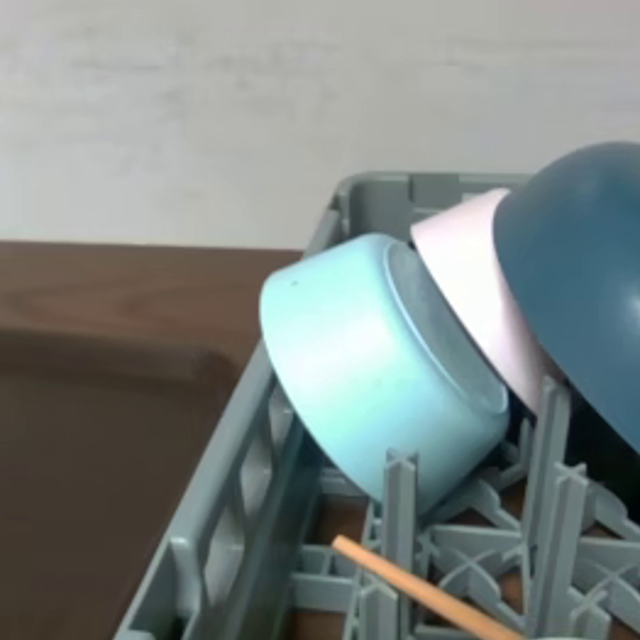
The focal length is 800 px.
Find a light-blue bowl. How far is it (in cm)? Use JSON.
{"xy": [394, 387], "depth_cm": 28.5}
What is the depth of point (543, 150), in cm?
56.1
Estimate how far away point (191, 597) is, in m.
0.216
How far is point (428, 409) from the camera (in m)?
0.287
